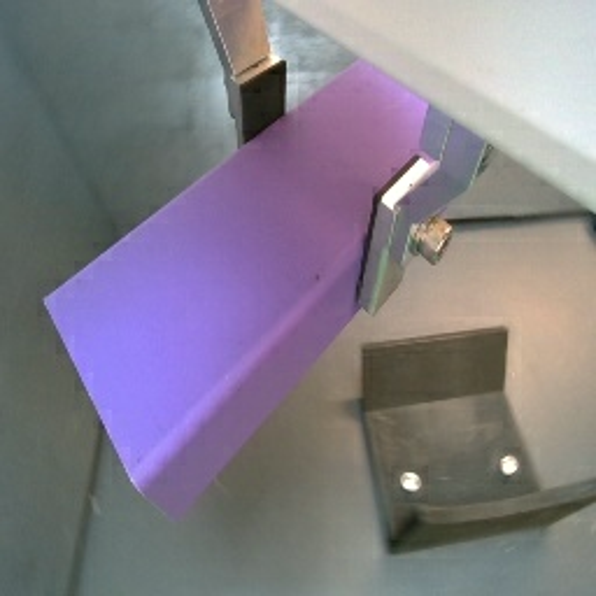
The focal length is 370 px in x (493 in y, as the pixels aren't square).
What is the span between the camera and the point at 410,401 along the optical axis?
29.0 cm

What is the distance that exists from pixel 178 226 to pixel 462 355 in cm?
23.9

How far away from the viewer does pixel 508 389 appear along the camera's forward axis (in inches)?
12.03

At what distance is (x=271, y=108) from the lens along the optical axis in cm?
16.0

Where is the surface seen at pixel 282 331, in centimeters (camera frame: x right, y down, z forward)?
(-0.3, 0.8, 11.7)

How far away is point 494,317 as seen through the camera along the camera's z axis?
33.9cm

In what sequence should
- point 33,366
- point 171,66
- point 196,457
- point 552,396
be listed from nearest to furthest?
1. point 196,457
2. point 33,366
3. point 552,396
4. point 171,66

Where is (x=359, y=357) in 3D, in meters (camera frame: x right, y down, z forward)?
(0.060, 0.037, 0.318)

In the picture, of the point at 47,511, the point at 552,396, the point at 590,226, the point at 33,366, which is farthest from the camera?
the point at 590,226

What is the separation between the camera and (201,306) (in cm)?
12.0

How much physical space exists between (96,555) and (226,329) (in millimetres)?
208

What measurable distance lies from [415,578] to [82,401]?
10.06 inches

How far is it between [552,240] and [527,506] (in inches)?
10.48

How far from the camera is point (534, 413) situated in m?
0.30

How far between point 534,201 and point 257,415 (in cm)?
40.0

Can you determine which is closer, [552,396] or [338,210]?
[338,210]

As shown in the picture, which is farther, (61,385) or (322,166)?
(61,385)

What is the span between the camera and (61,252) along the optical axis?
29.9 centimetres

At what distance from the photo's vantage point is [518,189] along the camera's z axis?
39.0 centimetres

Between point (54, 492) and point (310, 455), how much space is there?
6.90 inches

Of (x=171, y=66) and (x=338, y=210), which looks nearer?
(x=338, y=210)

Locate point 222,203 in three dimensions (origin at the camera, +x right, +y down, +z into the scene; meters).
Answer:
(-0.027, -0.028, 0.141)

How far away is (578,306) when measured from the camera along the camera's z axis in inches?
13.68
